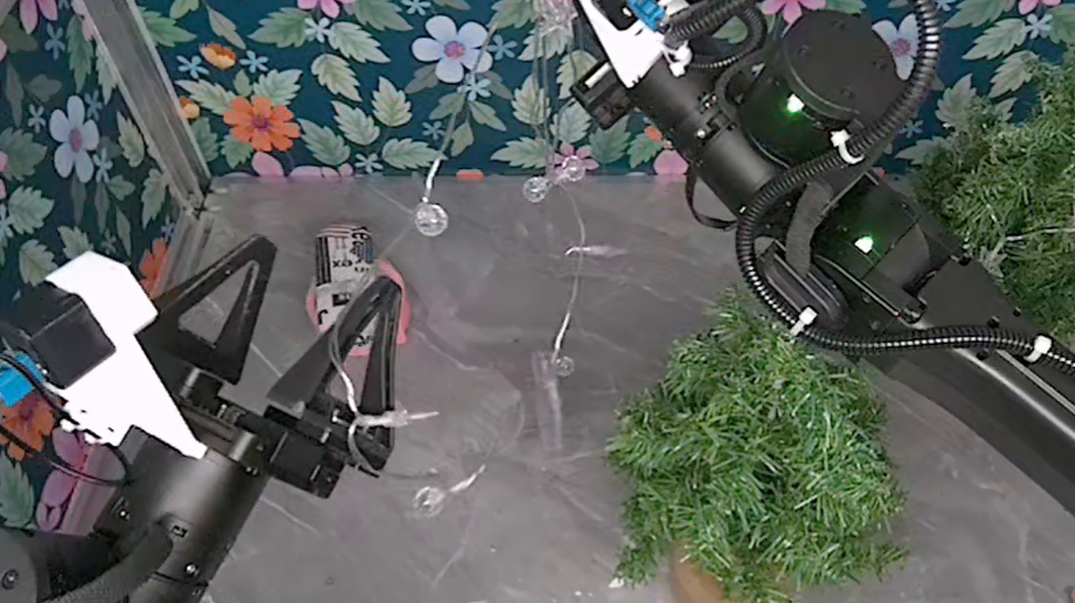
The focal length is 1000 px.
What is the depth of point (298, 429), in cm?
43.3
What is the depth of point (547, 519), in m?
0.948
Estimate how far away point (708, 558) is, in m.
0.663
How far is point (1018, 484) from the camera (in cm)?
50.9
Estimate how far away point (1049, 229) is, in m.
0.807
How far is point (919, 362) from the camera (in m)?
0.494
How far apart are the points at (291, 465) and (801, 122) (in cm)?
27.4
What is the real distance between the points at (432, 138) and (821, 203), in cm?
80.3
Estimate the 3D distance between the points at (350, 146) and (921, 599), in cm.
82.0
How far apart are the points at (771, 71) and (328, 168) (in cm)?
90.0
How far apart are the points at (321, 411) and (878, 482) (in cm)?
38.1
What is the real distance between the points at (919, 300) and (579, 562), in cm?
53.3
